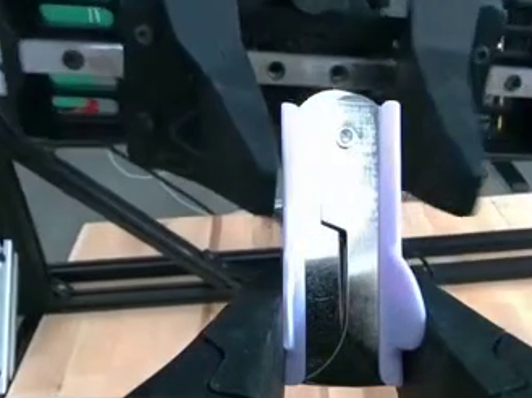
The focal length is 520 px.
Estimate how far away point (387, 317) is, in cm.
9.6
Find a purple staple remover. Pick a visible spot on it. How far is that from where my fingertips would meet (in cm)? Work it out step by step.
Where the fingertips would meet: pixel (341, 288), depth ≈ 10.9 cm
Purple staple remover: pixel (340, 131), depth ≈ 10.1 cm
Forward = object depth − fingertip depth = 10.1 − 10.9 = -0.8 cm
Right of the fingertips ≈ -0.1 cm
Down from the fingertips ≈ -3.1 cm
Straight-line distance = √(forward² + right² + down²) = √((-0.8)² + (-0.1)² + (-3.1)²) = 3.2 cm
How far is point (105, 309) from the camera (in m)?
0.610
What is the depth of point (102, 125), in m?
0.177
